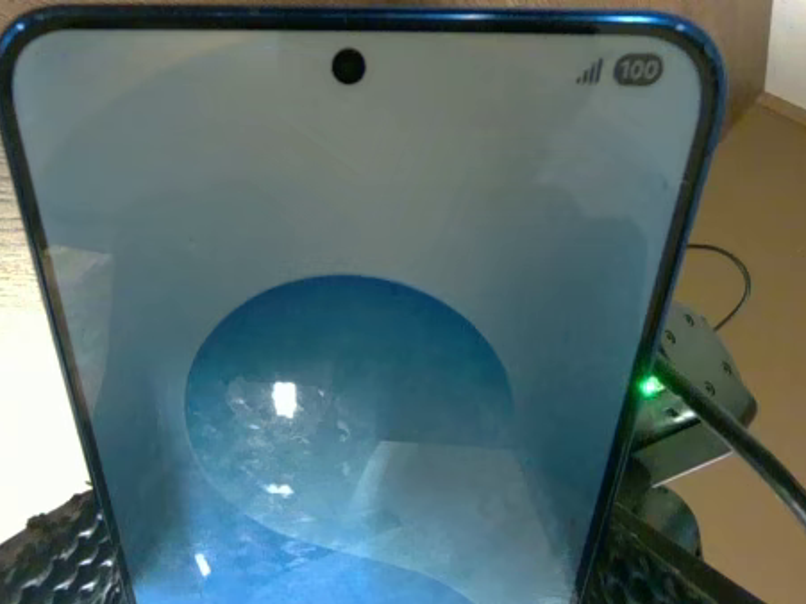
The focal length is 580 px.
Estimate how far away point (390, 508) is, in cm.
8.4
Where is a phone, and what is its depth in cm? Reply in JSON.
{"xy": [358, 199], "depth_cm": 6.6}
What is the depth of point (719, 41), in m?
0.585
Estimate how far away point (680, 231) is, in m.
0.066
